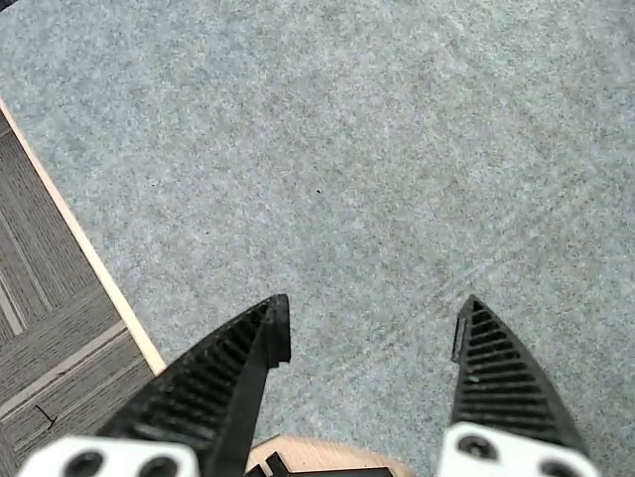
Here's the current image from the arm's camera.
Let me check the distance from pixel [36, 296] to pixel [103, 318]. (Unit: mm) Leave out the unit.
214

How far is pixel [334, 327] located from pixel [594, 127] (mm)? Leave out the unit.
208

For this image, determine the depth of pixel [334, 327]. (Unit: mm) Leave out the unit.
297

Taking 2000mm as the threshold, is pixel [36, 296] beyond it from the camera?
Nope.

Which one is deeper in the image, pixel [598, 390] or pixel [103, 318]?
pixel [103, 318]

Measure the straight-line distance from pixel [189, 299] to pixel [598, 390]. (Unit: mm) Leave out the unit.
264

